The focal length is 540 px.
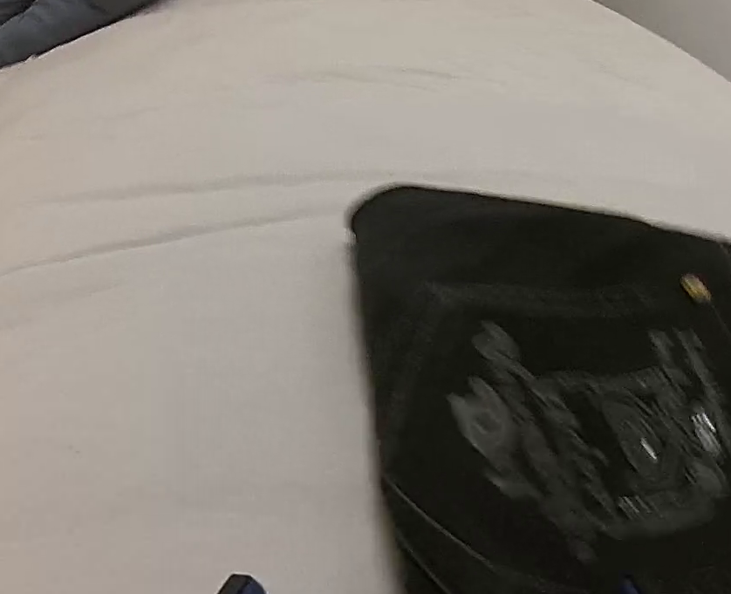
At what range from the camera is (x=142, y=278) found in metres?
0.245

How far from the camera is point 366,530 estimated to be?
0.490 feet

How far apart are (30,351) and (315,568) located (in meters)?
0.166

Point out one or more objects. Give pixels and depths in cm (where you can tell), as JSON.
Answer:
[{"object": "white bed", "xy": [87, 317], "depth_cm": 22.6}, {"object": "folded black denim pants", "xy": [621, 459]}]

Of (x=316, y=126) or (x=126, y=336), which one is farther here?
(x=316, y=126)

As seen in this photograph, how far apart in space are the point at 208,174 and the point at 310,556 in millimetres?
245

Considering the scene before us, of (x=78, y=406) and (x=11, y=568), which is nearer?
(x=11, y=568)

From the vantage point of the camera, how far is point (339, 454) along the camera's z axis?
0.171 m

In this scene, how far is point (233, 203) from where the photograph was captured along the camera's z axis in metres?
0.292

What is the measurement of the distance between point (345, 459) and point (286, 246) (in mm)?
124

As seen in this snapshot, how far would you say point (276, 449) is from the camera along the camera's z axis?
0.174 meters

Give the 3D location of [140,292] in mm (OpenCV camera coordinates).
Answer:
(-105, -7, 238)

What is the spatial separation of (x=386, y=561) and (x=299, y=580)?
0.026m

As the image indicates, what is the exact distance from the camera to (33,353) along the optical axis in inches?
8.29

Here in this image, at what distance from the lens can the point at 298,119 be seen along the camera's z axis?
38.3cm

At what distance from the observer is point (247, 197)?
0.297 m

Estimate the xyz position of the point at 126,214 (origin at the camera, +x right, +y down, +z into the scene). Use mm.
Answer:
(-137, -54, 290)

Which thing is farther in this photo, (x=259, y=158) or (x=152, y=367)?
(x=259, y=158)
